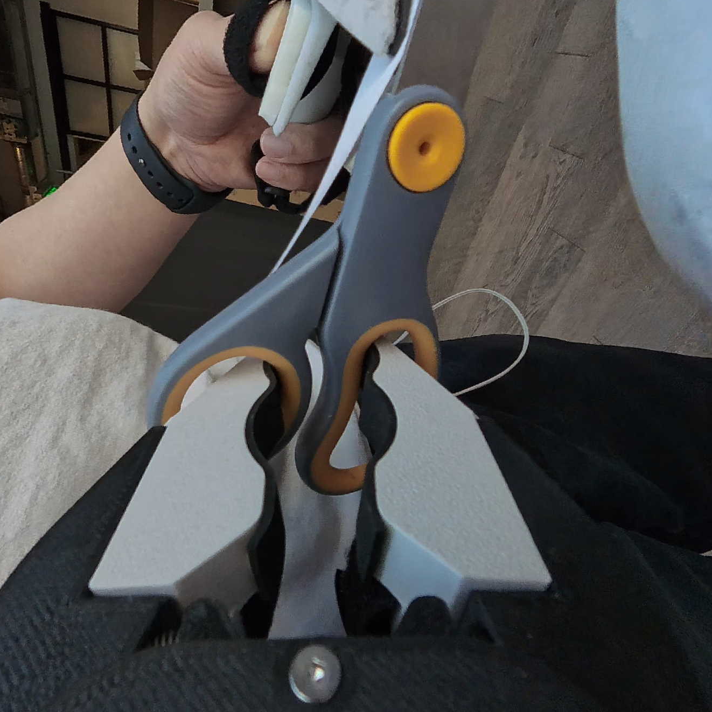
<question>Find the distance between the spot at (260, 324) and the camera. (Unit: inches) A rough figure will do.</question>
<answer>4</answer>
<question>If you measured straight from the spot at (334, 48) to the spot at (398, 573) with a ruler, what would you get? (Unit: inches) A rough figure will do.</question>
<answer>7</answer>
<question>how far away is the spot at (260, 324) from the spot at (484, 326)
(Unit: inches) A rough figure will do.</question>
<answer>60</answer>
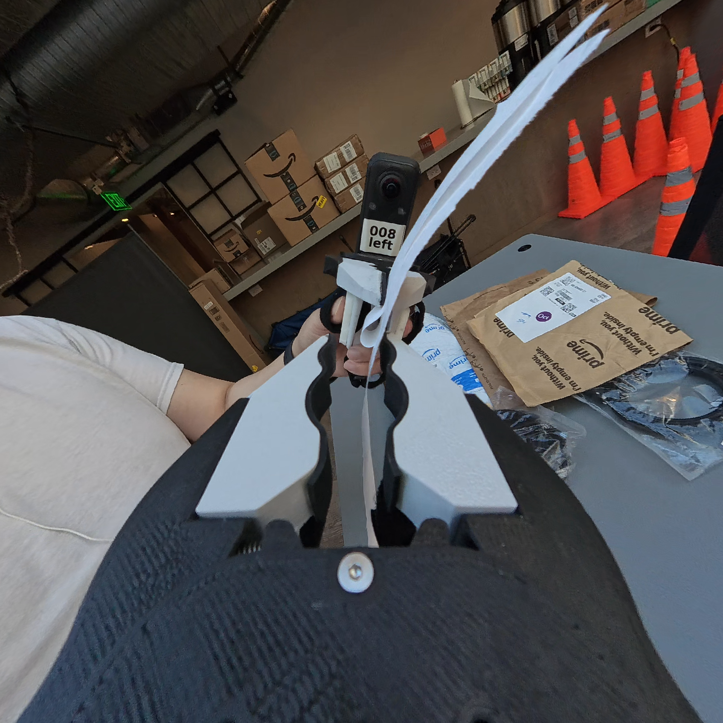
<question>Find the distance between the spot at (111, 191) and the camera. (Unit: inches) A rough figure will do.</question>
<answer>146</answer>
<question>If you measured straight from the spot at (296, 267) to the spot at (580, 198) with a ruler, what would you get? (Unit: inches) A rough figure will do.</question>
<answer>98</answer>
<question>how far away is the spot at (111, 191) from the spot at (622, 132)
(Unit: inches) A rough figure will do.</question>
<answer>212</answer>
